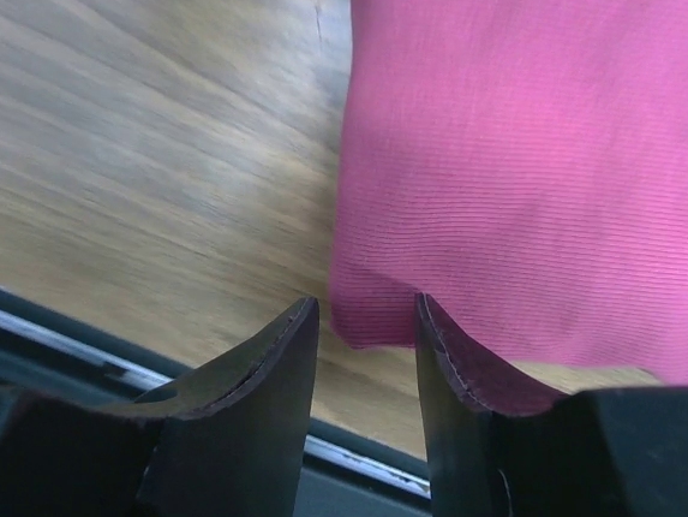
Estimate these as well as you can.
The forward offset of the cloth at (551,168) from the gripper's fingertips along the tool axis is 33 millimeters.
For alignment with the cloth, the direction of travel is right.
